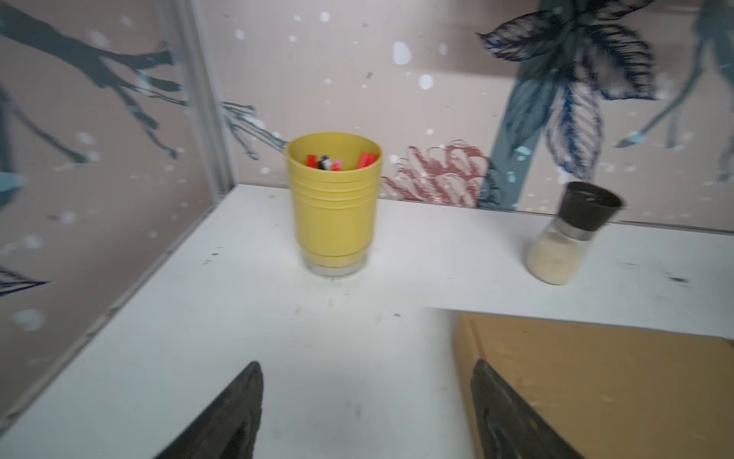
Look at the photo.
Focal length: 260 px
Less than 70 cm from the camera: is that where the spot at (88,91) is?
yes
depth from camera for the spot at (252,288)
33.7 cm
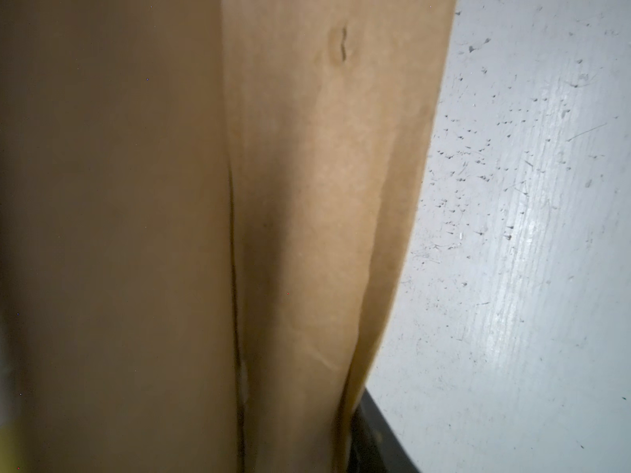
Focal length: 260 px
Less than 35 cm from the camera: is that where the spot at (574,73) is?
yes
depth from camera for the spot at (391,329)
23.3 cm
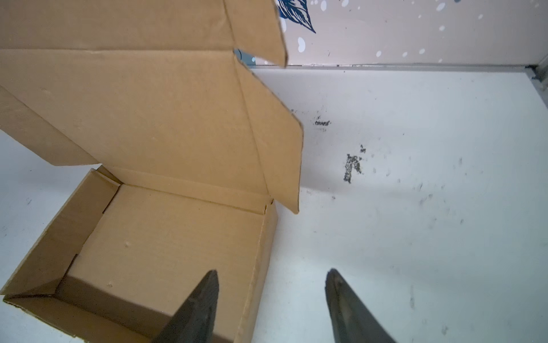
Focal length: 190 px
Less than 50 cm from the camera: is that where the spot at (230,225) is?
yes
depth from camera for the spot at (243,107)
12.7 cm
